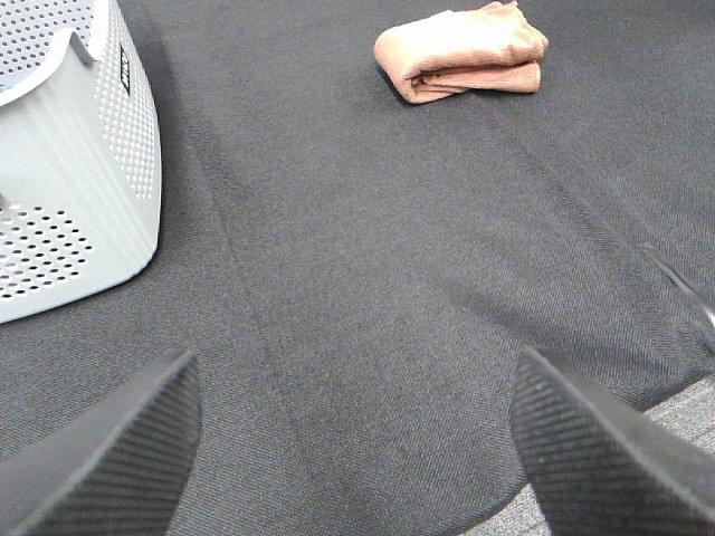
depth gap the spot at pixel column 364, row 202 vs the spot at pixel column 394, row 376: 10.2 cm
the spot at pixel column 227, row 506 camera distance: 34.5 cm
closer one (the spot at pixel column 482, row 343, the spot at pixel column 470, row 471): the spot at pixel column 470, row 471
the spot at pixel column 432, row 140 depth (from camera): 53.3 cm
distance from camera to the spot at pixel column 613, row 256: 43.3 cm
